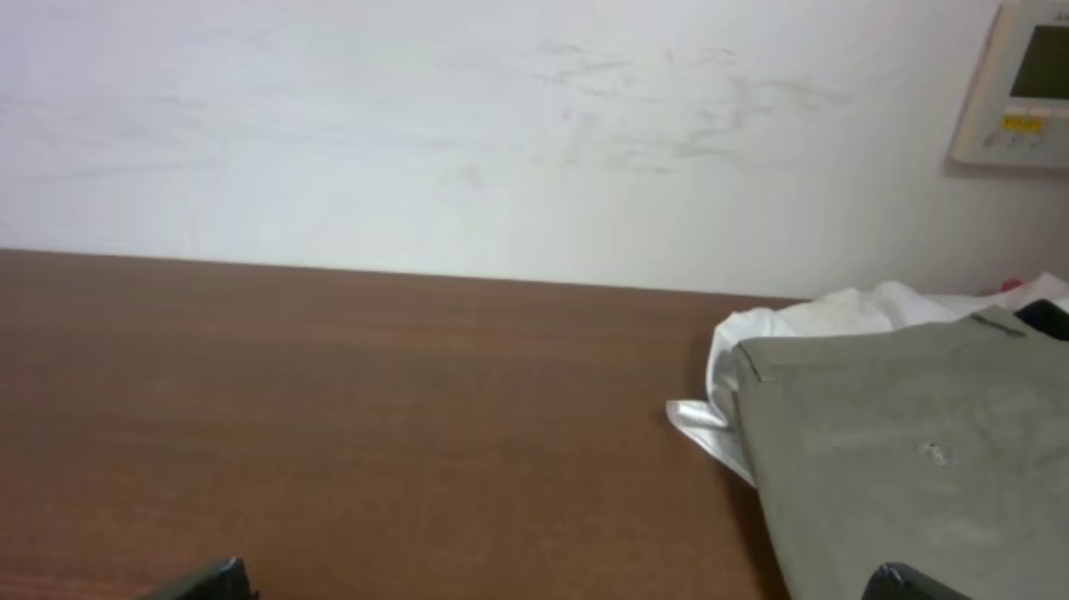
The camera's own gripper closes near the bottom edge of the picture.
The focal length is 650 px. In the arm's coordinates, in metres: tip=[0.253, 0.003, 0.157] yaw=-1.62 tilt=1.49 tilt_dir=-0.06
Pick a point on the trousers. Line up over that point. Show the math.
Trousers: pixel (980, 479)
Where the gripper would land: below the picture
Offset right in the picture ≈ 0.249 m
Offset up in the picture ≈ 0.219 m
Picture right, in the arm's axes = (cos(yaw), sin(yaw)) = (cos(-1.62), sin(-1.62)) = (-0.049, -0.999)
Picture up, in the arm's axes = (-sin(yaw), cos(yaw)) = (0.999, -0.049)
Move = offset right · picture right + offset up · picture up = 0.249 · (-0.049, -0.999) + 0.219 · (0.999, -0.049) = (0.207, -0.259) m
New position = tip + move = (0.253, 0.003) + (0.207, -0.259) = (0.460, -0.256) m
Length of the move = √(0.207² + (-0.259)²) = 0.332 m
Lined up to begin with (within 0.02 m)? 0.332 ≥ 0.02, so no
